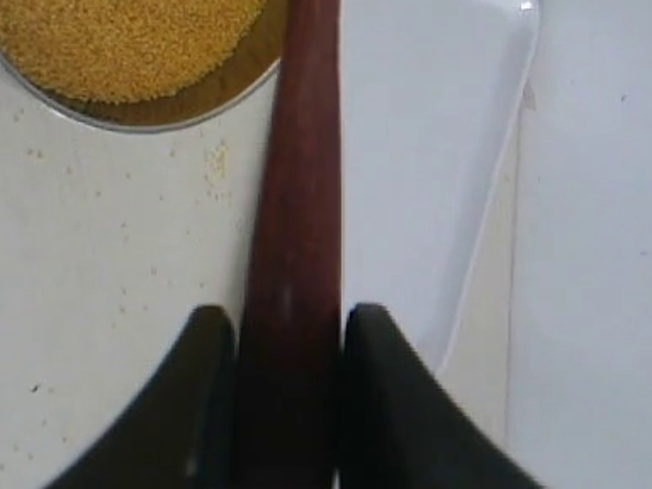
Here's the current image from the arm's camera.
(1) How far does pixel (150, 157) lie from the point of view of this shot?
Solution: About 0.341 m
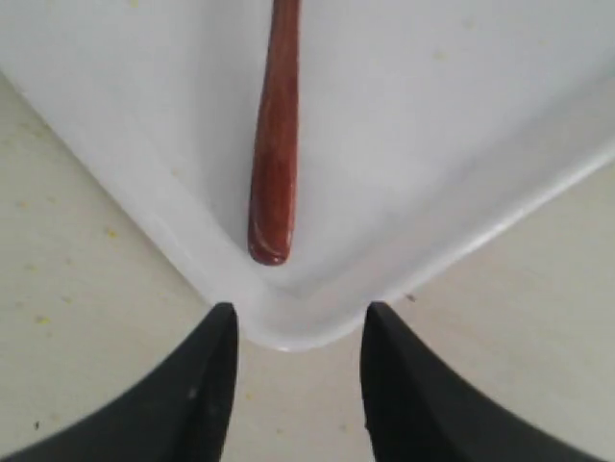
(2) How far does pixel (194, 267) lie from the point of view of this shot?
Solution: About 0.168 m
